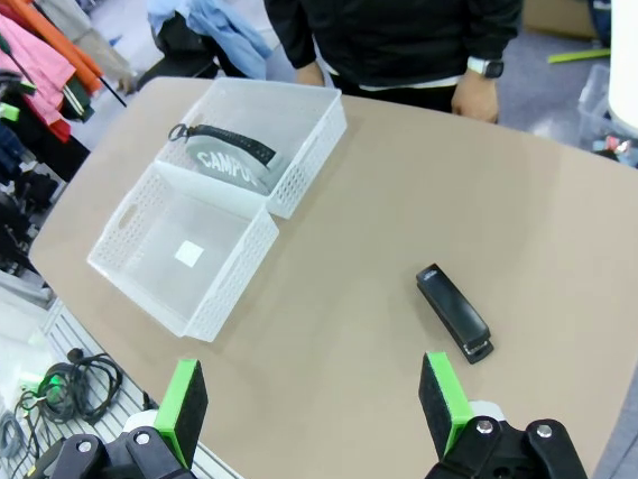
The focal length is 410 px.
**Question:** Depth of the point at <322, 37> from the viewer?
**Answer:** 716 millimetres

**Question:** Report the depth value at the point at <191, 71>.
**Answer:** 2040 millimetres

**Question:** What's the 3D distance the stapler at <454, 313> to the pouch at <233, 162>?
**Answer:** 414 millimetres

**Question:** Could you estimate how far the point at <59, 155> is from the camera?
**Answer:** 1736 millimetres

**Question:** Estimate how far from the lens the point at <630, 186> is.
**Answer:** 437 millimetres

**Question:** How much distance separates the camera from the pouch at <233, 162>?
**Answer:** 637 millimetres

